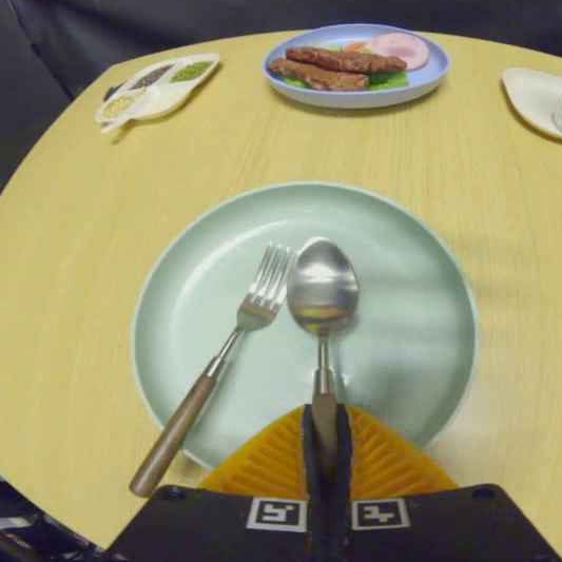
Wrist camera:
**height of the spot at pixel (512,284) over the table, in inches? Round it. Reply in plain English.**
It's 0 inches up.

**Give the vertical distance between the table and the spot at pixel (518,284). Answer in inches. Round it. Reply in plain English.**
It's 0 inches up.

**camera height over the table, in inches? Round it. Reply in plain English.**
It's 8 inches up.

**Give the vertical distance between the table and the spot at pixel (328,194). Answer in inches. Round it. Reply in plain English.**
It's 1 inch up.

